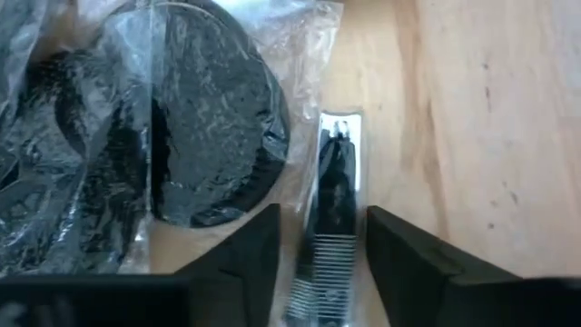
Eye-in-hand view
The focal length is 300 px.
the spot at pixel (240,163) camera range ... 10 cm
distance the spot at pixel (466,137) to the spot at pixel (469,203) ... 2 cm
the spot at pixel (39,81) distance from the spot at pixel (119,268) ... 7 cm
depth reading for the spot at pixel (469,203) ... 10 cm
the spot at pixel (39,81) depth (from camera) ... 10 cm
